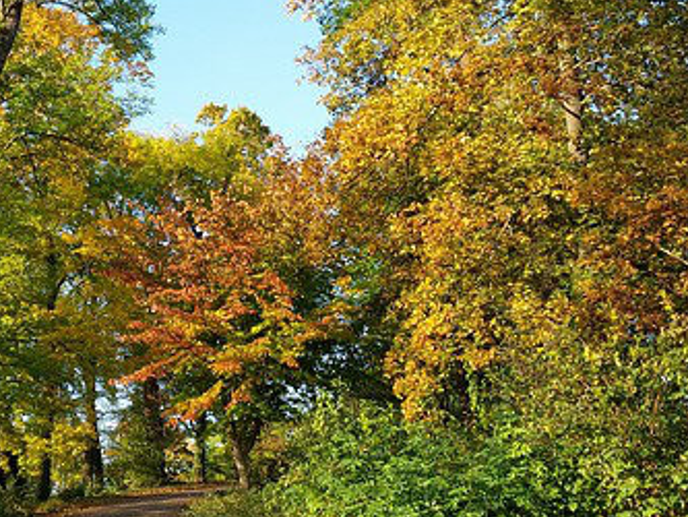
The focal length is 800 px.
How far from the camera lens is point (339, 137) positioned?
12.6 metres

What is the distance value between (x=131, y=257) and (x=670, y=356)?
1227 cm

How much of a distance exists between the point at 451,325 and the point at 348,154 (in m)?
3.01

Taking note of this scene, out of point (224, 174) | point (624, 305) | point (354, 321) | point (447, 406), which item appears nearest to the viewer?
point (624, 305)

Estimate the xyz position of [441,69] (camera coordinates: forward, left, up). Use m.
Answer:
(11.53, -1.35, 2.69)

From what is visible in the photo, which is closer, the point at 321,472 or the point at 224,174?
the point at 321,472

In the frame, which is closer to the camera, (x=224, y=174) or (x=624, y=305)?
(x=624, y=305)

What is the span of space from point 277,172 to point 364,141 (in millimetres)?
5917

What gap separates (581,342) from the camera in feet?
31.5

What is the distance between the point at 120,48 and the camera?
713 inches

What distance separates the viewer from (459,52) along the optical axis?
11.3 metres

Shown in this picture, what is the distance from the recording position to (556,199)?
11.7 m

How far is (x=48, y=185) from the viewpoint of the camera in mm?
17432

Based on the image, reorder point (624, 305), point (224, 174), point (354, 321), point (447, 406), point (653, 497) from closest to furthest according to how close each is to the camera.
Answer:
point (653, 497) < point (624, 305) < point (447, 406) < point (354, 321) < point (224, 174)

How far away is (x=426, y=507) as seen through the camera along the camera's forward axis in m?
8.05

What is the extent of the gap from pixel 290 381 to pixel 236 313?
2.46m

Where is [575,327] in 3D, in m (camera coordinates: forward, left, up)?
(10.14, -2.74, -0.82)

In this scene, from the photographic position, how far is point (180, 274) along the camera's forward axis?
15.9m

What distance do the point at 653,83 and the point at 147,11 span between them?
1144 cm

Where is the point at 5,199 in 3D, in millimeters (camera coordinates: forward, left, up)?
(15116, 6761, 1170)

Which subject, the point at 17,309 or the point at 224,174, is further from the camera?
the point at 224,174

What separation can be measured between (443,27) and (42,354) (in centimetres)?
981

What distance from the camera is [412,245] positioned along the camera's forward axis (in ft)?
41.0
